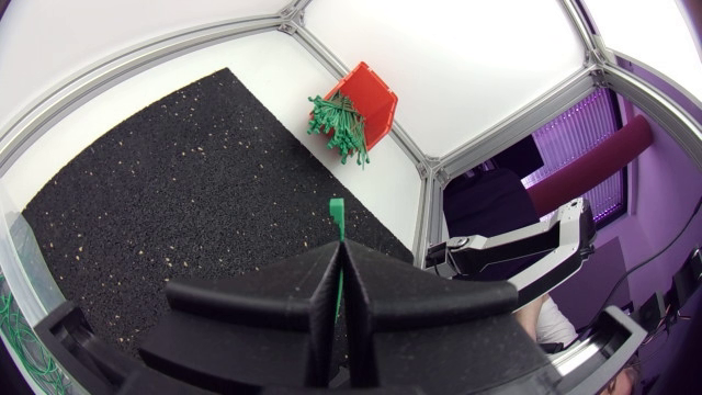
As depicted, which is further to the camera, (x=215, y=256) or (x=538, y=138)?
(x=538, y=138)

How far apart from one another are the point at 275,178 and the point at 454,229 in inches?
36.62

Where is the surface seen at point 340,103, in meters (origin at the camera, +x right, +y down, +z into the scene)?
(0.000, -0.178, 0.570)

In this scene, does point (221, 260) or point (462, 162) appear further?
point (462, 162)

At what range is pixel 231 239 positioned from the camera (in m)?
0.30

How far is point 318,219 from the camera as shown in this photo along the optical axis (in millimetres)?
415

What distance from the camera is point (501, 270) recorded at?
90.3 centimetres

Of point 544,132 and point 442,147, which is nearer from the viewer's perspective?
point 442,147

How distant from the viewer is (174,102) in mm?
314

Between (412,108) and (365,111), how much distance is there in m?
0.19

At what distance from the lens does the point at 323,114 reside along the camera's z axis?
1.355ft

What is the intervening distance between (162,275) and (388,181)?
1.836 feet

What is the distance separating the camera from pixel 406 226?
2.007 feet

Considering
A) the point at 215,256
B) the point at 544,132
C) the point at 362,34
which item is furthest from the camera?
the point at 544,132

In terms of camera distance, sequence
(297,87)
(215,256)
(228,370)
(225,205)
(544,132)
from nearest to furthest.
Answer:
(228,370) < (215,256) < (225,205) < (297,87) < (544,132)

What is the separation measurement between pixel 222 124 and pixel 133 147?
0.506 feet

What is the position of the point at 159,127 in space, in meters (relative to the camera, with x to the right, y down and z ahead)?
(-0.259, -0.073, 0.282)

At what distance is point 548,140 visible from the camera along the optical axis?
6.801ft

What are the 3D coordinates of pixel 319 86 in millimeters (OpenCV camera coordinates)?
(-57, -253, 645)

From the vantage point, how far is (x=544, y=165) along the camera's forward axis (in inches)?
86.54

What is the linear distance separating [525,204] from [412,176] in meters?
0.58

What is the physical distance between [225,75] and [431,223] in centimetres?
61.7

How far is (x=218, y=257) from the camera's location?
274mm
